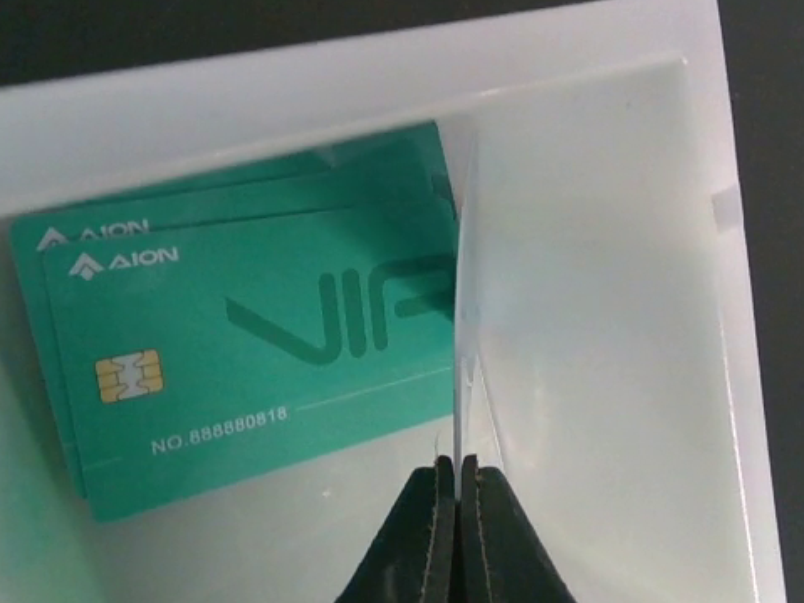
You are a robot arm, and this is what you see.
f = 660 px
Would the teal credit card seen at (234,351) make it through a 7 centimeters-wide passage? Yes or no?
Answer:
yes
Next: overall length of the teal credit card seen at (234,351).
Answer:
approximately 8.2 centimeters
